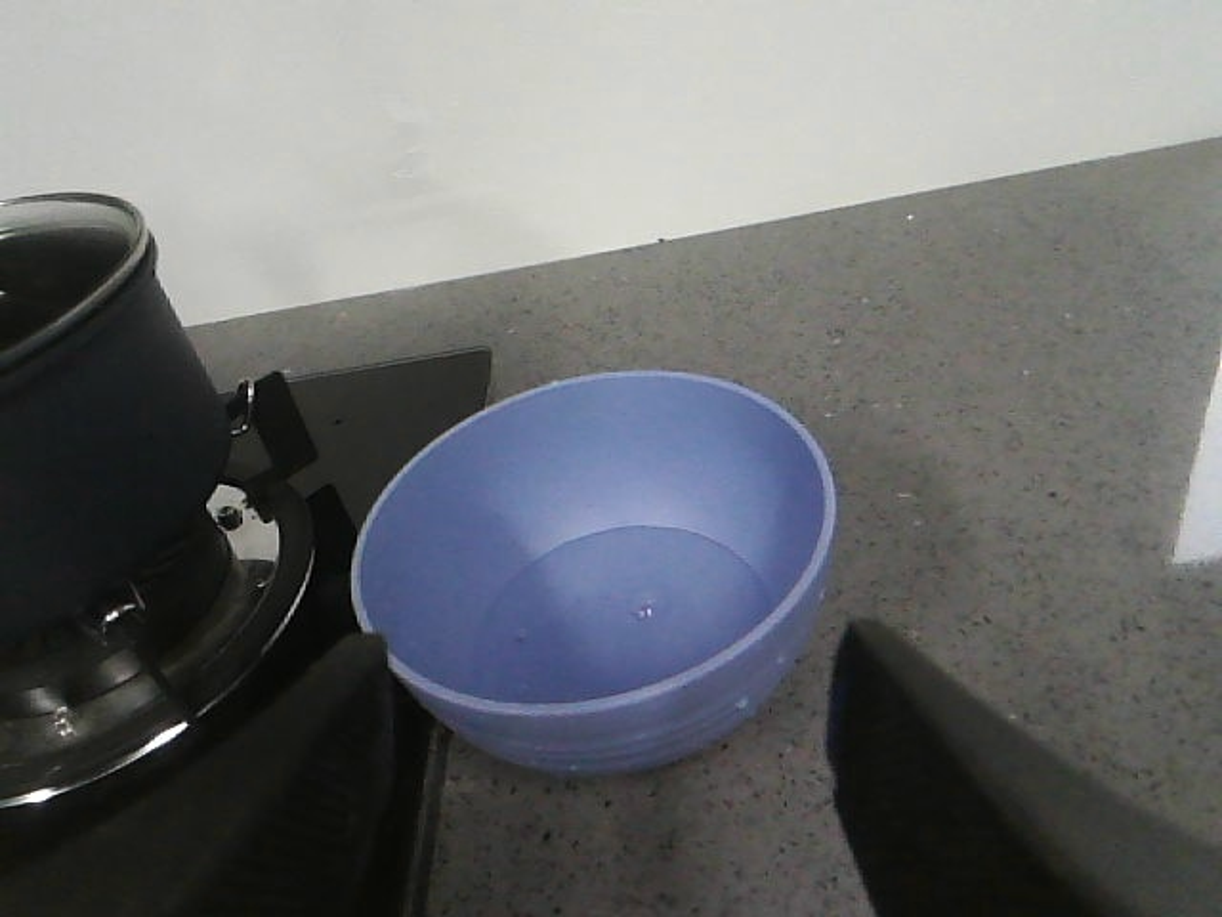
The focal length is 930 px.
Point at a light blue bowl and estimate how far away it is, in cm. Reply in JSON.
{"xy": [587, 577], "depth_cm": 35.4}
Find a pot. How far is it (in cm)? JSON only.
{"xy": [111, 411], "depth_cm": 28.9}
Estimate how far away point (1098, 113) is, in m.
0.573
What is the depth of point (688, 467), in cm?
34.8
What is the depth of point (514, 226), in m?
0.591
